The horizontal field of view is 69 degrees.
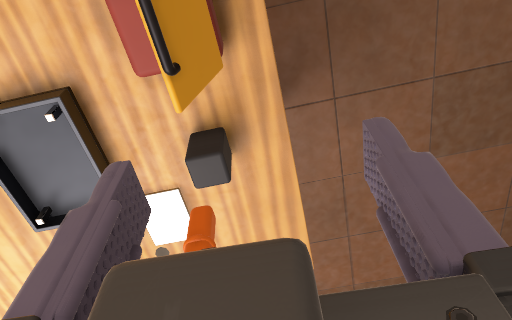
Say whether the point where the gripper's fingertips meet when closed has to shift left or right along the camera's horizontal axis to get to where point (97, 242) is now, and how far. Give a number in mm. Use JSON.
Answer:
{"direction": "left", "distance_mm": 46}

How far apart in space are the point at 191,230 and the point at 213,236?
26mm

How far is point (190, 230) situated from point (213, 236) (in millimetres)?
27

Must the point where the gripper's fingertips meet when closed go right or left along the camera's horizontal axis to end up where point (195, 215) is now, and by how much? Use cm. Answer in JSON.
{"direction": "left", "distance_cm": 6.8}

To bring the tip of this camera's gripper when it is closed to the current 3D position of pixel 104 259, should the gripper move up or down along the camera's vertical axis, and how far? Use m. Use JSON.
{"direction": "down", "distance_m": 0.029}

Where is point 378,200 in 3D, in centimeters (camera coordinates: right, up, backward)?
(4.6, -1.5, -14.1)

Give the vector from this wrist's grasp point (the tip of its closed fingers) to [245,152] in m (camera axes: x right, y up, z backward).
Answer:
(-0.015, 0.016, -0.451)

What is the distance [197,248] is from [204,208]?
0.06 meters

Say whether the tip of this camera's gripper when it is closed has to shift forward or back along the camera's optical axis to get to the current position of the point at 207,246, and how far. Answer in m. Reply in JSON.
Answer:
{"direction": "forward", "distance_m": 0.236}

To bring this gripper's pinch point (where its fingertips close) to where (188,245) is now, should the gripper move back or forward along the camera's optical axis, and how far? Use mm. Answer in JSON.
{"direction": "forward", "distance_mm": 238}

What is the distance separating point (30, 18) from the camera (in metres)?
0.48

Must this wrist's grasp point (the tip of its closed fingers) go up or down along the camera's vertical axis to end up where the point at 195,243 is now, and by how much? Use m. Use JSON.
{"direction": "down", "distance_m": 0.085}

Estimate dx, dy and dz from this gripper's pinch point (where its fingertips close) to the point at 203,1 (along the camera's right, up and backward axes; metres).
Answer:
(-0.055, 0.178, -0.254)

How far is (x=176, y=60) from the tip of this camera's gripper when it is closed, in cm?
23.9

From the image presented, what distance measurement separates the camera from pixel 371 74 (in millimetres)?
1325

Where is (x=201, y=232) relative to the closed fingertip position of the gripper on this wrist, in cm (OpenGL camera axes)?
(-5.7, -7.6, -25.0)

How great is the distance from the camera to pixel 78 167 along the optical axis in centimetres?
59.9

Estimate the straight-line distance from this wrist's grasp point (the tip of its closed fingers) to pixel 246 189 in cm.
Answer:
49.5

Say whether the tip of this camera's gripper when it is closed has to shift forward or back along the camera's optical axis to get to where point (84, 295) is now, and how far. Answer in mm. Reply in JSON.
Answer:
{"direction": "back", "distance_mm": 52}

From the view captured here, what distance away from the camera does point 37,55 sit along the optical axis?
0.51 meters
